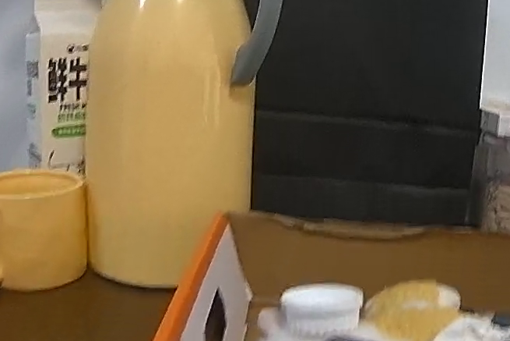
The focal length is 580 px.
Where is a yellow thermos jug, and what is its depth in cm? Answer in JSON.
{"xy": [176, 97], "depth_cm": 41.0}
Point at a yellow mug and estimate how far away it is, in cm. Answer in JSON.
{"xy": [24, 230], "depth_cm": 40.0}
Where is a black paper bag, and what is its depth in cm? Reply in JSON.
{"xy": [367, 66], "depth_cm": 55.6}
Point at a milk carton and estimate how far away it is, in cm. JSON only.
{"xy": [59, 82], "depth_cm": 48.0}
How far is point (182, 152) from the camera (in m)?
0.421
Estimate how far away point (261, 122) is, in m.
0.565
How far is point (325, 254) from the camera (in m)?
0.413
